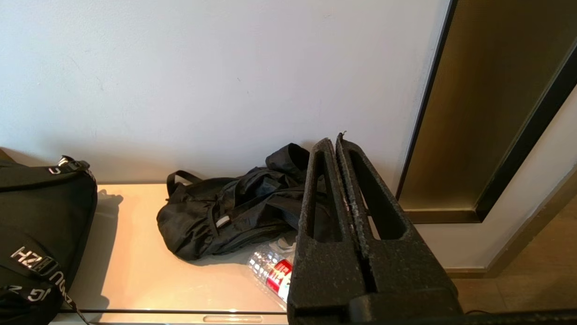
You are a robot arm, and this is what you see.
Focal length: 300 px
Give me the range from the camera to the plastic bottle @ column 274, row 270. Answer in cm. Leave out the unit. 60.1
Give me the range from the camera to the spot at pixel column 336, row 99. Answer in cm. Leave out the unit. 63.5
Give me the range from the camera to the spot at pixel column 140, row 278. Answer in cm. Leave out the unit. 68.2
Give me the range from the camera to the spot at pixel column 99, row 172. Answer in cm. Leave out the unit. 86.5
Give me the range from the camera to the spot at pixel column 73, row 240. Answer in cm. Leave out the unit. 62.3
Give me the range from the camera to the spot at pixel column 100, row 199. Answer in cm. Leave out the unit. 85.1
